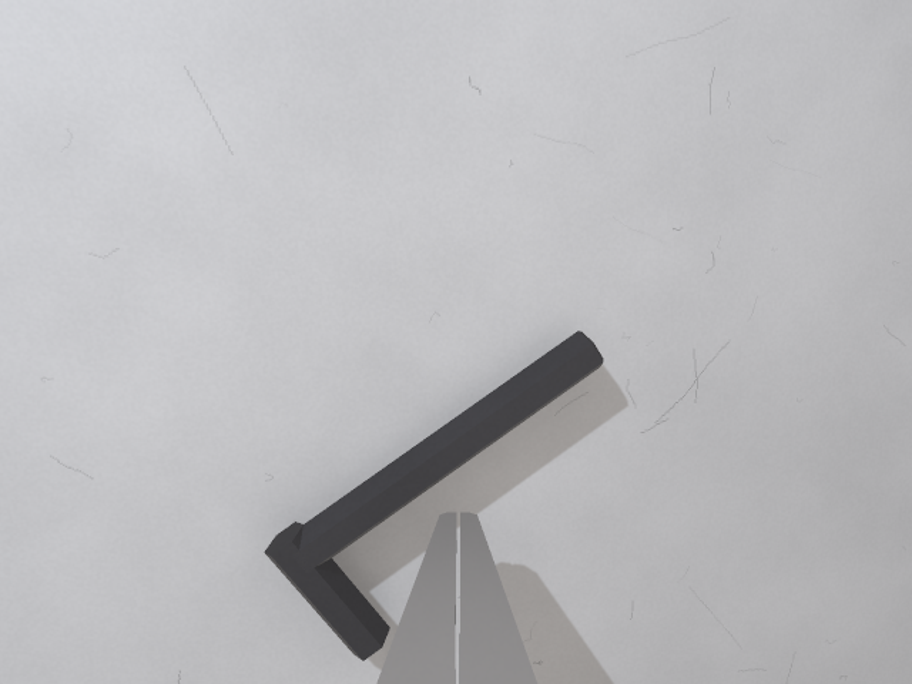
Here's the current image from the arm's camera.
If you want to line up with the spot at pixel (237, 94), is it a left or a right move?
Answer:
left
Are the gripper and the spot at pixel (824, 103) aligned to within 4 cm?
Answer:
No.
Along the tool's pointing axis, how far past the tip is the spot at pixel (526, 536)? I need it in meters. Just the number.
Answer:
0.008
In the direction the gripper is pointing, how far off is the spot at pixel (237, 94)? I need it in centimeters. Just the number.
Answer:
3.8
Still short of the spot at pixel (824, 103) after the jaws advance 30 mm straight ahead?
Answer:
Yes.
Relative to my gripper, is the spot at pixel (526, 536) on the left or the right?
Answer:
right
